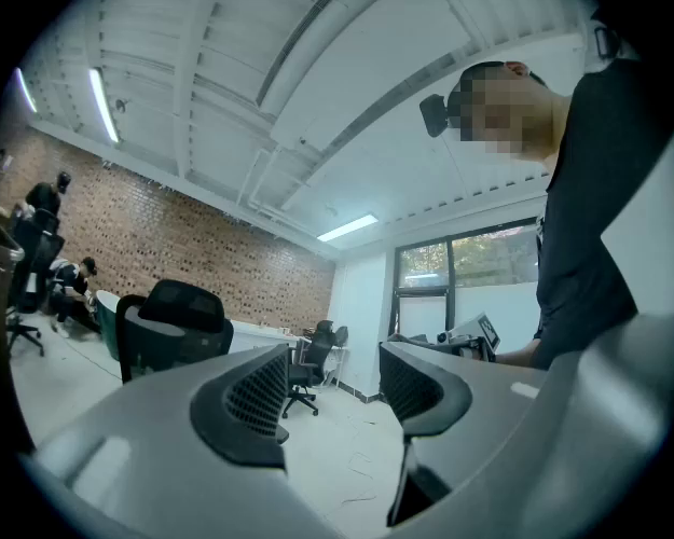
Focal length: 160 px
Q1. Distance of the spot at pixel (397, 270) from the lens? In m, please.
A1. 2.91

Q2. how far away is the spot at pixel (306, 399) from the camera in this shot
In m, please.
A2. 1.93

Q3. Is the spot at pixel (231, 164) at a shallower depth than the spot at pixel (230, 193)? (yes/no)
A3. Yes.

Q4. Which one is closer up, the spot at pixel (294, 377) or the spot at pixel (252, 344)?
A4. spot at pixel (294, 377)

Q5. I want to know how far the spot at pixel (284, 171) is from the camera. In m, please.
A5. 1.81

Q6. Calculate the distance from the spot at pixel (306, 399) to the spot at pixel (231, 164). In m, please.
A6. 3.60

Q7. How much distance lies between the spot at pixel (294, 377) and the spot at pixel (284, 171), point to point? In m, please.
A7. 2.47

